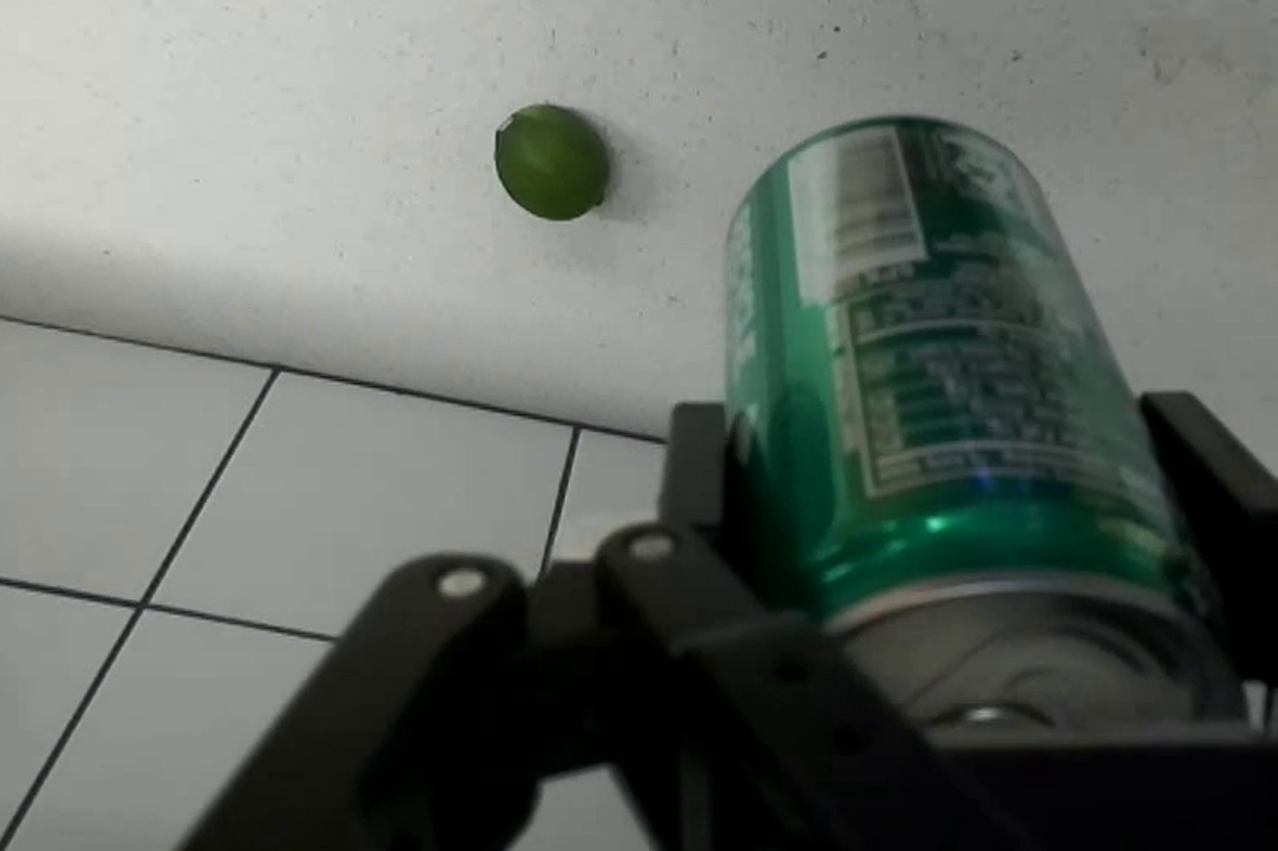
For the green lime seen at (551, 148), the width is 6.1 cm.
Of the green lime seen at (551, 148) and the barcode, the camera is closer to the barcode.
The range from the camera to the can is 12.4 cm.
